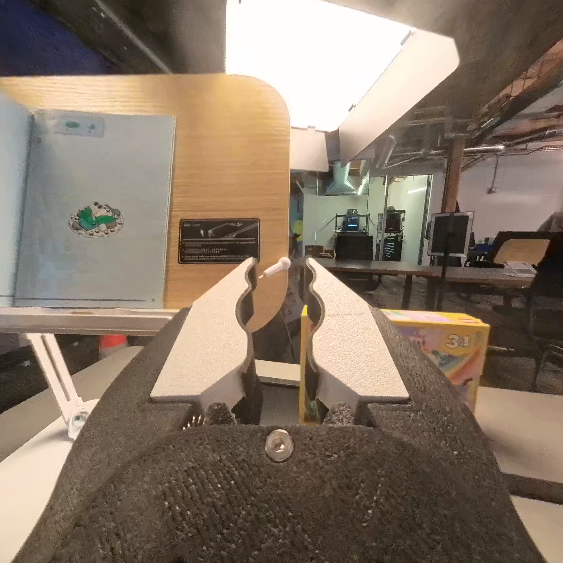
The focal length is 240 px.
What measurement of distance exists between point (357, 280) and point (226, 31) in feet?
9.134

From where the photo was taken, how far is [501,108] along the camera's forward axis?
11.085 feet

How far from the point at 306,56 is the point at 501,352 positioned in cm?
251.0

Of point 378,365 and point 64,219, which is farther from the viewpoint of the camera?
point 64,219

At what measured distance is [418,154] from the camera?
455.1cm

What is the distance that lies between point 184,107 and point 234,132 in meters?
0.053

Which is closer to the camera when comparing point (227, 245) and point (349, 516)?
point (349, 516)

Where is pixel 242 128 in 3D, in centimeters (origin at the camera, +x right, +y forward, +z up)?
(-3.5, 21.1, 13.7)

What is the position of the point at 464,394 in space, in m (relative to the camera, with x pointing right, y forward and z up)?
(0.197, 0.255, -0.122)

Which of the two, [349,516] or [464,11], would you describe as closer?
[349,516]

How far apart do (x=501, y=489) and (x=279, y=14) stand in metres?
0.283

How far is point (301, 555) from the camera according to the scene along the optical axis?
0.037 meters

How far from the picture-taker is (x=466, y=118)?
148.08 inches

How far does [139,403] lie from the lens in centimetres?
6.2

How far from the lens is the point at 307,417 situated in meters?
0.286

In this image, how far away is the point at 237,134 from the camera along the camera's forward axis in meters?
0.211

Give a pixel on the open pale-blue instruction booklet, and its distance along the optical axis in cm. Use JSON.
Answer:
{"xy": [100, 243], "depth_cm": 20.4}

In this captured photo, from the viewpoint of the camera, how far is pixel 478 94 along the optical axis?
329.8cm
